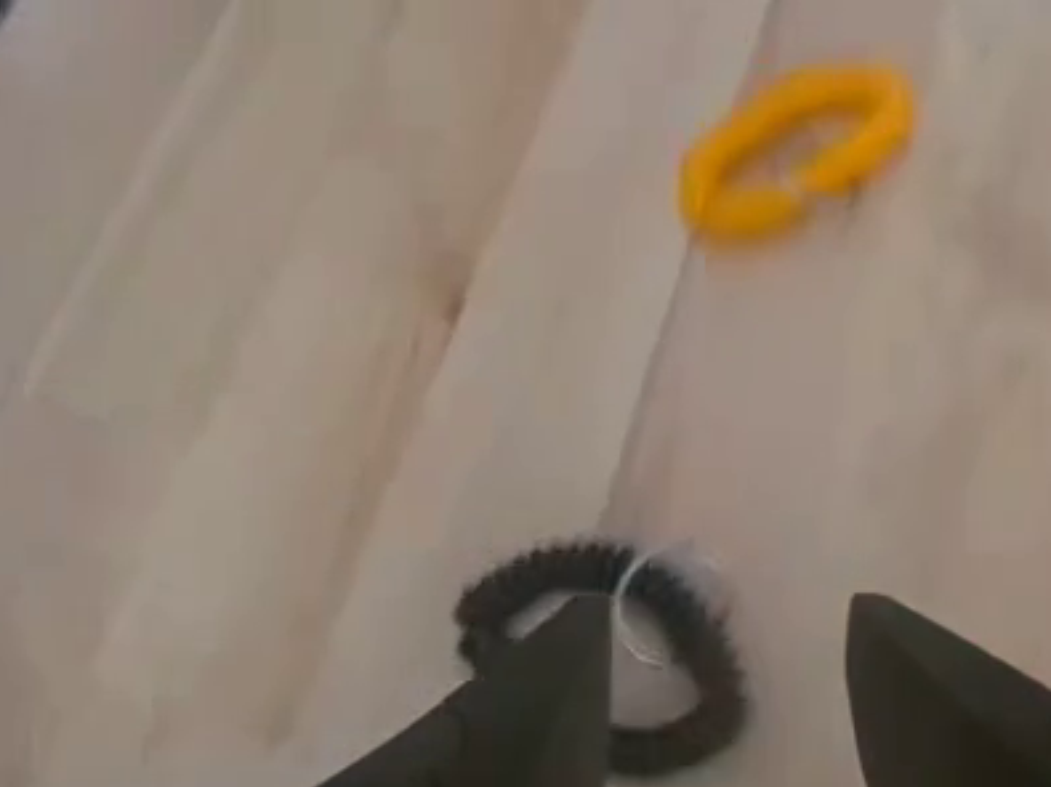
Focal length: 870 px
The physical width of the orange spring keychain at (730, 211) comes out to 2.8 cm.
The depth of the black spring keychain at (576, 567) is 17.7 cm.
Looking through the camera, the orange spring keychain at (730, 211) is about 19.8 cm away.
